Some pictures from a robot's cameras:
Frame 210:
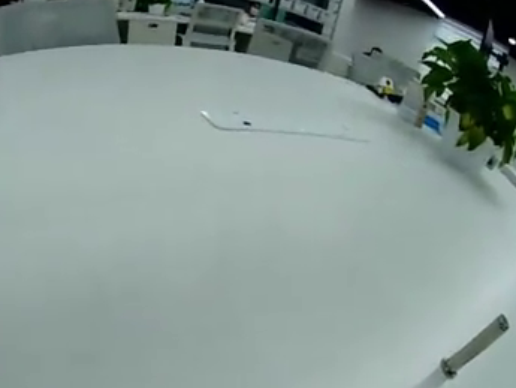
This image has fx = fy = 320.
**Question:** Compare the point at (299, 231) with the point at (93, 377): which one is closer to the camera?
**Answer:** The point at (93, 377)

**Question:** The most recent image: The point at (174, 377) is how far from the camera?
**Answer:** Roughly 120 millimeters

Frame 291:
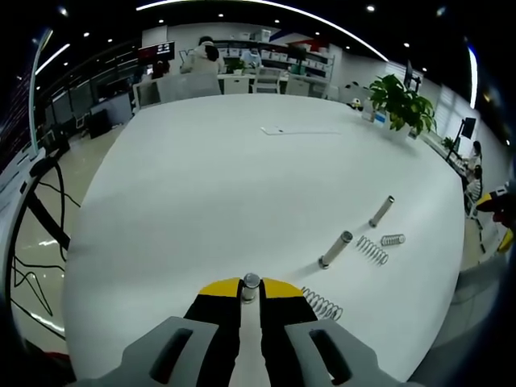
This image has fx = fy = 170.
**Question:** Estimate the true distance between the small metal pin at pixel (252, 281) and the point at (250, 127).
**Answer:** Roughly 422 millimeters

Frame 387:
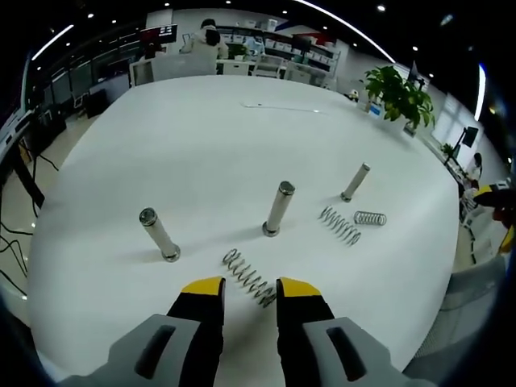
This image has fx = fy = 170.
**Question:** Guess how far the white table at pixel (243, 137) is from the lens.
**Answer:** Roughly 270 millimeters

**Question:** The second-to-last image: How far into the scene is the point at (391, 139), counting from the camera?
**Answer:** Roughly 599 millimeters

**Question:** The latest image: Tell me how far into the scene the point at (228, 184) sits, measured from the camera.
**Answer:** Roughly 194 millimeters

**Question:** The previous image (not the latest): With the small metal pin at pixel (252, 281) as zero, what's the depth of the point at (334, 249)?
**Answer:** Roughly 44 millimeters

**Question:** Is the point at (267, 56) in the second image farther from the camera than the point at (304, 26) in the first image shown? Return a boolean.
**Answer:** False

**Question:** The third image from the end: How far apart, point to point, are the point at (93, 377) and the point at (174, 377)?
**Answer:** Roughly 37 millimeters

